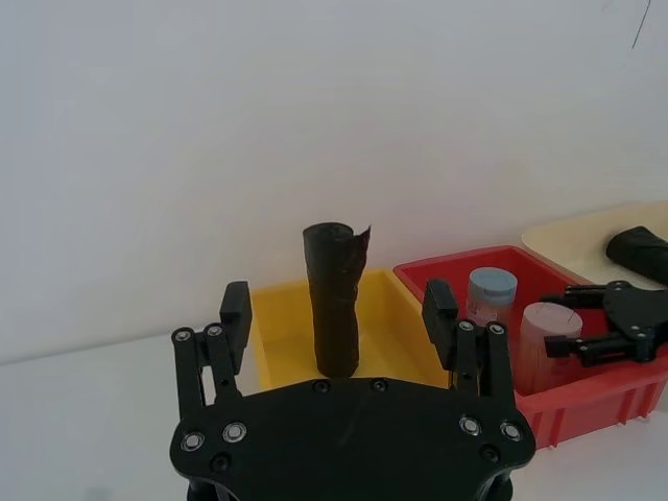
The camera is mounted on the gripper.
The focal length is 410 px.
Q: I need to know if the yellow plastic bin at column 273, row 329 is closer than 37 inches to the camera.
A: Yes
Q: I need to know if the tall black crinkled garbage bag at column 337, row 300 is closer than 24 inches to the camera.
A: Yes
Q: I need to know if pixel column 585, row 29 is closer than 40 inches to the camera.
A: Yes
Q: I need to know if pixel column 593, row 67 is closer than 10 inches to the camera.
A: No
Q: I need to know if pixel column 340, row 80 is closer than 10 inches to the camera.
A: No
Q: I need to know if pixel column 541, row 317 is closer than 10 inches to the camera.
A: No
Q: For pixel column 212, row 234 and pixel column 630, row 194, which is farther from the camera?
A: Pixel column 630, row 194
